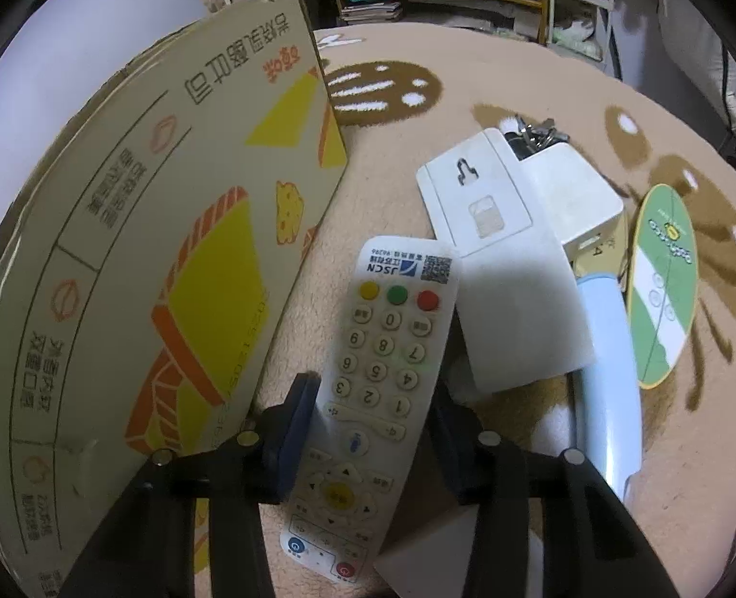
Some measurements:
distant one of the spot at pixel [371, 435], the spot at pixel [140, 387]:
the spot at pixel [371, 435]
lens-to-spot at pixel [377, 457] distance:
9 cm
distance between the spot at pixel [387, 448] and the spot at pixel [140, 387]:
8 cm
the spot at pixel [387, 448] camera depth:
9 cm
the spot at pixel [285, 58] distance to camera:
8 cm
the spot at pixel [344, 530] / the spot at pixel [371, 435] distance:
4 cm
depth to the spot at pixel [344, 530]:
8 cm
